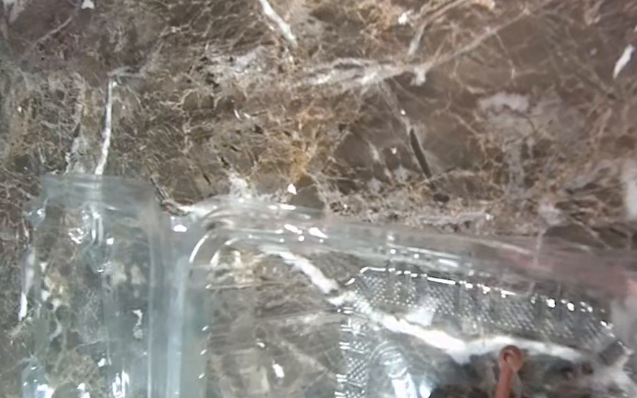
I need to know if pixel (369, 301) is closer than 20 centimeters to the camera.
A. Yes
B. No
A
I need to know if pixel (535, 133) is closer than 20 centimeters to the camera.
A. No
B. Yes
B
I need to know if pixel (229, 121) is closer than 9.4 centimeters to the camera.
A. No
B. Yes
A
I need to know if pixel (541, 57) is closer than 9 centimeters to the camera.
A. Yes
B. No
B
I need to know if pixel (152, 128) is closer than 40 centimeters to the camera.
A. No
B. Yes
B
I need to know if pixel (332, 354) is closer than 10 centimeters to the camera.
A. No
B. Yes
A
